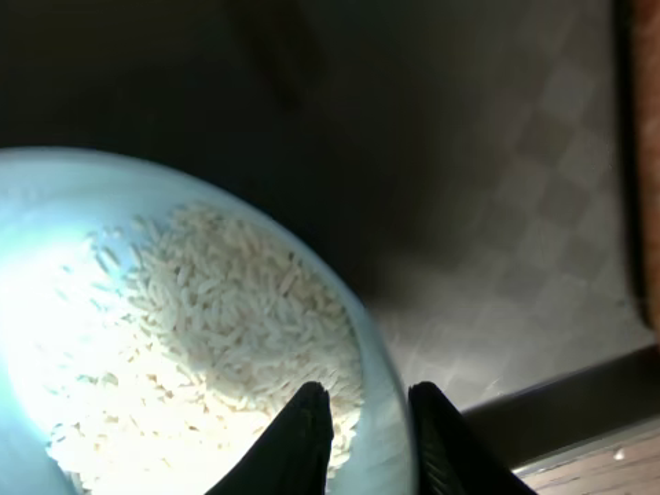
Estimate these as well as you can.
Operator: What is the distance between the camera and the surface at x=47, y=424 in mm?
Robot: It's roughly 119mm from the lens.
Operator: What is the distance between the camera and the surface at x=58, y=311 in mm?
Robot: It's roughly 113mm from the lens.
Operator: What is the distance between the camera and the surface at x=77, y=59 in mm?
Robot: It's roughly 115mm from the lens.
Operator: What is the distance between the camera and the surface at x=304, y=36 in mm?
Robot: It's roughly 110mm from the lens.
Operator: What is the distance between the camera and the surface at x=231, y=164 in mm?
Robot: It's roughly 118mm from the lens.
Operator: What is the distance between the camera and the surface at x=442, y=22 in mm?
Robot: It's roughly 107mm from the lens.
Operator: Measure how far the surface at x=442, y=22 and the surface at x=304, y=36 are from each other. In mm, please.
Robot: I get 34mm.
Operator: So is the surface at x=2, y=327 further from the camera than 200mm, would you say? True or false?
Robot: False.
